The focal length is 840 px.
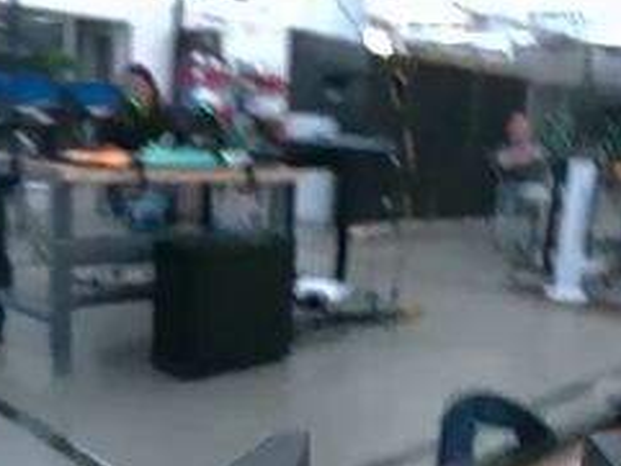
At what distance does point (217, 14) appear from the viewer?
5.074 metres

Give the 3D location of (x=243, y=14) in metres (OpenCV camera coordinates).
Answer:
(-0.372, -1.259, 5.096)

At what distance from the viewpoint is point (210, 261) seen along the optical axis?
10.379 feet

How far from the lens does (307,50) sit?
3.793 meters

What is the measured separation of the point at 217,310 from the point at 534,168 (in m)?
2.207

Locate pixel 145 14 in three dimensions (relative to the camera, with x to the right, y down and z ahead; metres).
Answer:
(-0.933, -1.245, 5.095)

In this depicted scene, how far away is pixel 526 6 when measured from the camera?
4.849 meters

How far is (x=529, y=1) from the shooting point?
4841 mm

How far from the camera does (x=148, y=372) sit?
3257 mm

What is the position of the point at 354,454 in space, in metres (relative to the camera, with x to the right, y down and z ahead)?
(0.134, 0.669, 2.459)

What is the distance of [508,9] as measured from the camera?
4.893 meters

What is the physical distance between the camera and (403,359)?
136.79 inches

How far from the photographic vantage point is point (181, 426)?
2703 mm
